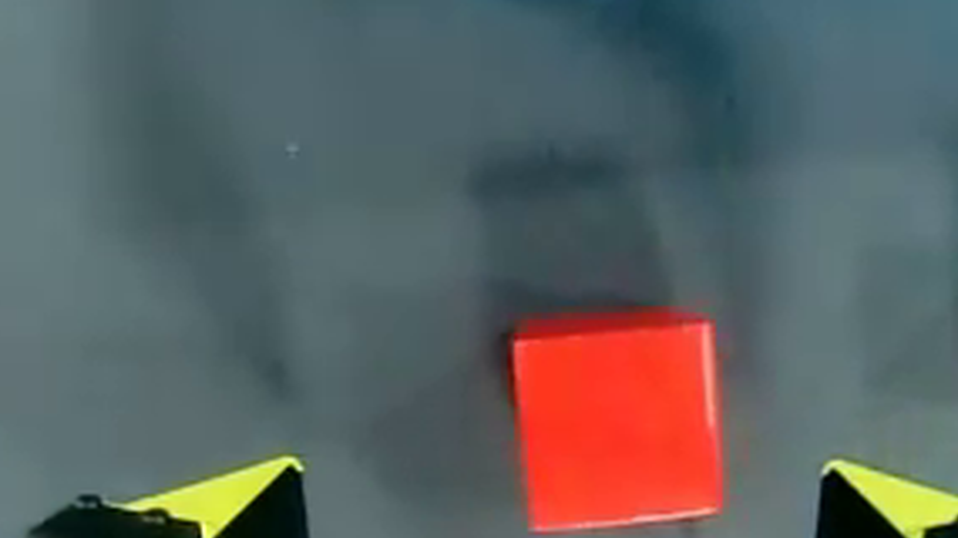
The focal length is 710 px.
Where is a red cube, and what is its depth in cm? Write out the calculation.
Position in the image: (613, 385)
Opposite edges: (517, 427), (718, 408)
Span in the image = √((718 - 517)² + (427 - 408)²) = 202 px
Actual span ≈ 2.9 cm
Depth = focal length · actual span / span in the image = 710 · 2.9 / 202 = 10.2 cm
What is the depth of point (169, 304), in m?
0.12
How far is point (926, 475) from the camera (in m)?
0.12
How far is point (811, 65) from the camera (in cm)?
12.9
